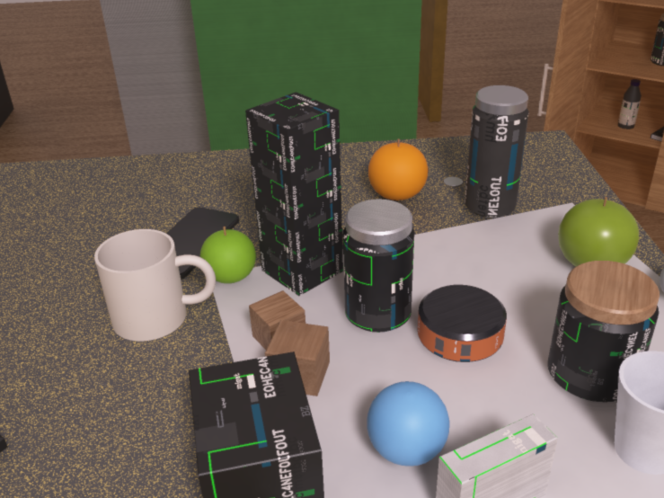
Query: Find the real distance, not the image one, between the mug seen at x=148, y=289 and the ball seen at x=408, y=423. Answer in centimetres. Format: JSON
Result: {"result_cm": 29.4}
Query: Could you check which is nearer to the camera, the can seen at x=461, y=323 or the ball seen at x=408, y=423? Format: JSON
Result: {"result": "ball"}
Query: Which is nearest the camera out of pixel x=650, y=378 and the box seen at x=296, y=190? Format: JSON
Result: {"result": "pixel x=650, y=378"}
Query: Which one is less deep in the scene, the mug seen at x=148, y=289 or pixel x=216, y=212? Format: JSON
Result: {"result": "mug seen at x=148, y=289"}
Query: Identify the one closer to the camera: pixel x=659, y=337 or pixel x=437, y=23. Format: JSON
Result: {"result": "pixel x=659, y=337"}
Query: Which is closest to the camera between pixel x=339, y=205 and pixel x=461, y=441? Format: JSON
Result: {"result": "pixel x=461, y=441"}
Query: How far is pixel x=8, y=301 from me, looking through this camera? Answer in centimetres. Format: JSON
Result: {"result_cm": 79.1}
